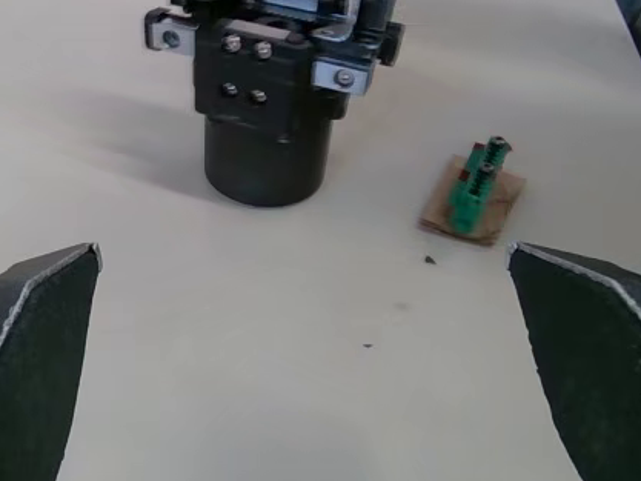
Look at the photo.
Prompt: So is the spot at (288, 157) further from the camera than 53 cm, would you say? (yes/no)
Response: No.

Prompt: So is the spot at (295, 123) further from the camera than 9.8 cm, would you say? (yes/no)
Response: Yes.

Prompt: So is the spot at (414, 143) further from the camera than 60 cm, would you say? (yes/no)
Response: No.

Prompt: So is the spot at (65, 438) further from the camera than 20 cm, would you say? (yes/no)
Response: No.

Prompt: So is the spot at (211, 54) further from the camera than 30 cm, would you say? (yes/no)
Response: No.

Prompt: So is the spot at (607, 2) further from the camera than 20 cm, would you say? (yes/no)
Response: Yes.

